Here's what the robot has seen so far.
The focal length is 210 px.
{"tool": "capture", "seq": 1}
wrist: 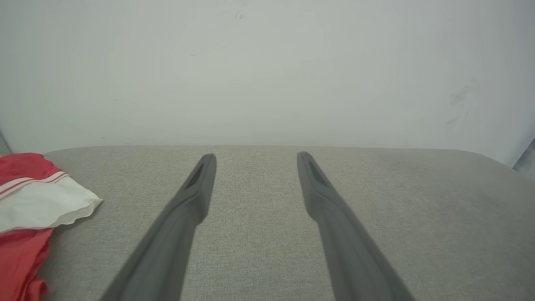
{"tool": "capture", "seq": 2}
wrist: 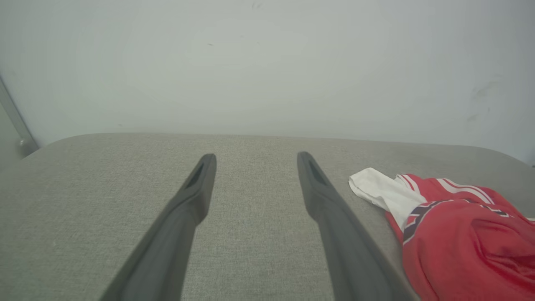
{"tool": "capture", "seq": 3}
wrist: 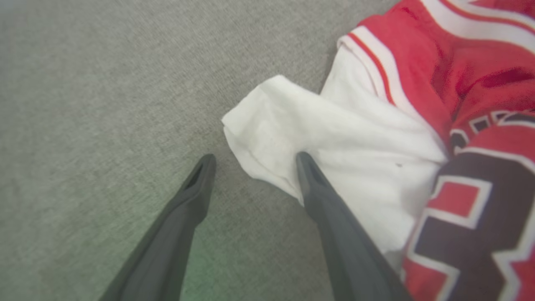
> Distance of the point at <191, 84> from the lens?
around 11.6 centimetres
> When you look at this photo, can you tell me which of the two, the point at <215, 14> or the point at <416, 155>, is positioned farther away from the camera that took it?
the point at <215, 14>
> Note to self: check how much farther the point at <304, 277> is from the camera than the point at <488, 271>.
around 4.0 centimetres
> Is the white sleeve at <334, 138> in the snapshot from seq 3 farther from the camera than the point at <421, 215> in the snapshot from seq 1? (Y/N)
N
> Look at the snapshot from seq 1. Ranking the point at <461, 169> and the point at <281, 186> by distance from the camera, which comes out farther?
the point at <461, 169>
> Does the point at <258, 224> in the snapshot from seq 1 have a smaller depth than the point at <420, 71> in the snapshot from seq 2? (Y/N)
Y
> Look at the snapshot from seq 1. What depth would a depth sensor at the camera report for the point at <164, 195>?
around 28.4 centimetres
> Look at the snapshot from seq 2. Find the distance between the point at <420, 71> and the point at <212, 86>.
around 58.7 centimetres
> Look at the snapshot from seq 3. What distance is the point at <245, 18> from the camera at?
around 12.9 centimetres
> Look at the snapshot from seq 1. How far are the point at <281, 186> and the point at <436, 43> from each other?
around 62.9 centimetres
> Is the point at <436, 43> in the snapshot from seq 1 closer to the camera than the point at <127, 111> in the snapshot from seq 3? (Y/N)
N
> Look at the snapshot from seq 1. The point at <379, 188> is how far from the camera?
around 33.3 centimetres
